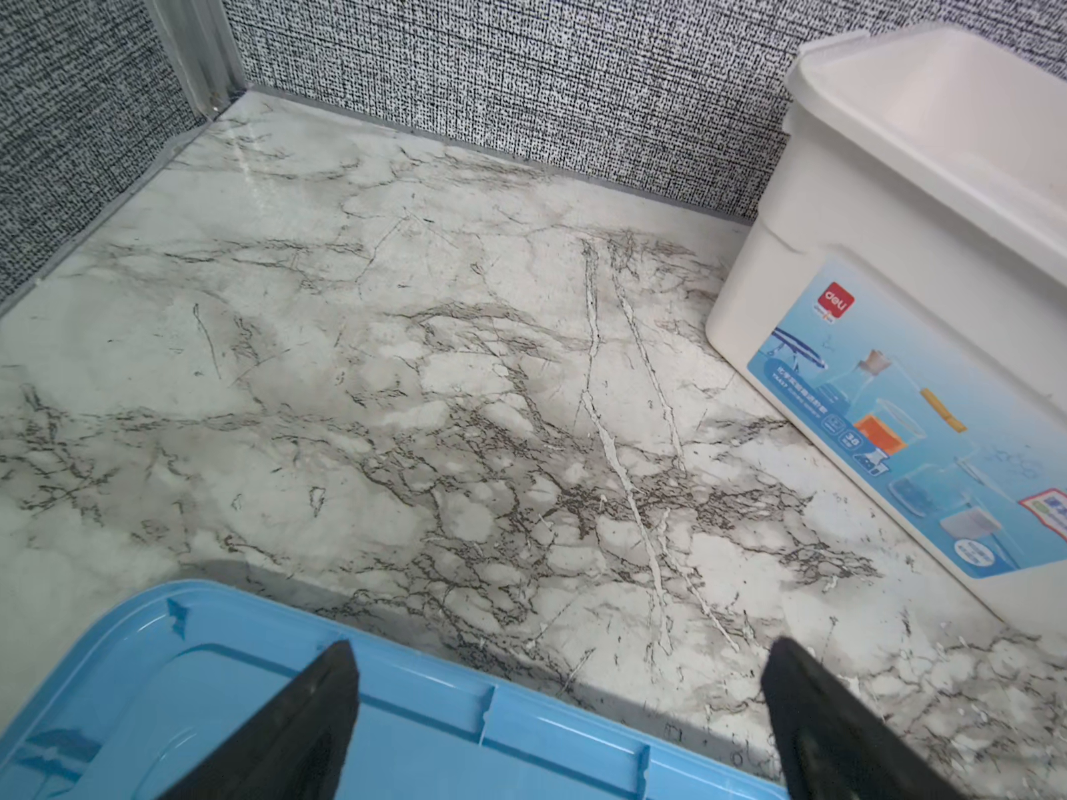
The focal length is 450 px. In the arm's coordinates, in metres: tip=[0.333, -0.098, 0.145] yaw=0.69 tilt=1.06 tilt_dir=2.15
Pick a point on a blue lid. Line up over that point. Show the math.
Blue lid: at (178, 665)
Where the gripper would land: (498, 702)
Error right in the picture ≈ -0.138 m
Error up in the picture ≈ 0.014 m
Picture right, in the arm's axes = (cos(yaw), sin(yaw)) = (cos(0.69), sin(0.69)) = (0.771, 0.637)
Picture up, in the arm's axes = (-sin(yaw), cos(yaw)) = (-0.637, 0.771)
Move = error right * picture right + error up * picture up = -0.138 * (0.771, 0.637) + 0.014 * (-0.637, 0.771) = (-0.115, -0.077) m
New position = tip + move = (0.333, -0.098) + (-0.115, -0.077) = (0.218, -0.175) m
Distance to move = sqrt((-0.115)^2 + (-0.077)^2) = 0.138 m
Lined up already (within 0.02 m)? 0.138 >= 0.02, so no
